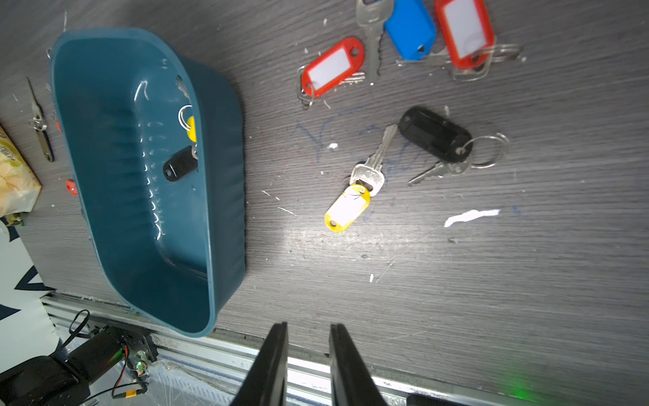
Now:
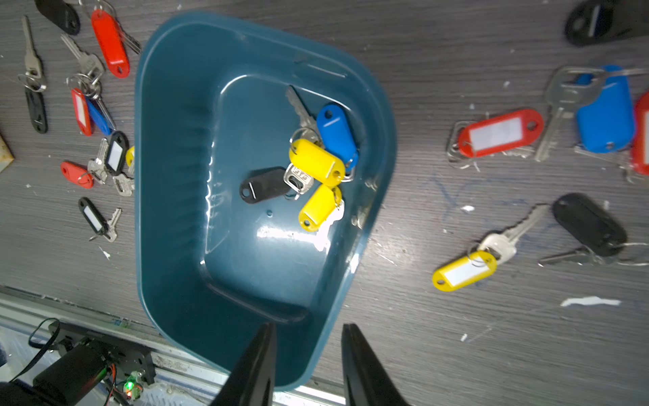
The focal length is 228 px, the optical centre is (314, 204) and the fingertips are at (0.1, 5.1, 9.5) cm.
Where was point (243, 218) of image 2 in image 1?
[175, 195]
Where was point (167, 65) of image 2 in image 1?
[74, 81]
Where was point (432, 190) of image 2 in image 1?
[300, 136]
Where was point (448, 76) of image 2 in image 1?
[281, 30]
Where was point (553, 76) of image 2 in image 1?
[357, 1]
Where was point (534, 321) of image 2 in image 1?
[427, 248]
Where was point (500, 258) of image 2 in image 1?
[372, 189]
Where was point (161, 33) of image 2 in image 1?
[53, 58]
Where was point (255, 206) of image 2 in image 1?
[179, 183]
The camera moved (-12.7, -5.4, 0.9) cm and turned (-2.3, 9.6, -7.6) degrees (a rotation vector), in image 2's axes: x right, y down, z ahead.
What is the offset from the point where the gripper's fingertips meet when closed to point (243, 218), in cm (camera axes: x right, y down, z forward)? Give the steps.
In image 1: (175, 195)
Lens distortion: small
Without the rotation = (175, 195) rotated by (2.3, -9.6, 7.6) degrees = (119, 160)
Parallax in x = 119 - 243 = -124 px
Pixels from centre = 119 - 314 = -195 px
Depth = (focal length · move right - pixels from centre · move ahead) / parallax = (228 · (-12.7) - (-195) · 0.9) / (-124) = (-2895.6 - (-175.5)) / (-124) = -2720.1 / (-124) = 21.9 cm
Right of the camera = (x - centre x) · depth / focal length = (243 - 314) · 21.9 / 228 = -6.8 cm
Down from the camera = (y - centre y) · depth / focal length = (218 - 204) · 21.9 / 228 = 1.3 cm
From the fingertips = (right, down, depth) - fingertips = (-6.8, 1.3, 21.9) - (0.1, 5.1, 9.5) = (-6.9, -3.8, 12.4) cm
Between the fingers? no
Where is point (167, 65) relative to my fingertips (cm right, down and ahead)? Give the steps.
In image 1: (74, 81)
Lens distortion: small
Without the rotation = (74, 81) rotated by (2.3, -9.6, 7.6) degrees = (-8, -3)
Parallax in x = -8 - 167 = -175 px
Pixels from centre = -8 - 314 = -322 px
Depth = (focal length · move right - pixels from centre · move ahead) / parallax = (228 · (-12.7) - (-322) · 0.9) / (-175) = (-2895.6 - (-289.8)) / (-175) = -2605.8 / (-175) = 14.9 cm
Right of the camera ≈ -9.6 cm
Down from the camera ≈ -8.5 cm
From the fingertips = (right, down, depth) - fingertips = (-9.6, -8.5, 14.9) - (0.1, 5.1, 9.5) = (-9.7, -13.6, 5.4) cm
Between the fingers? no
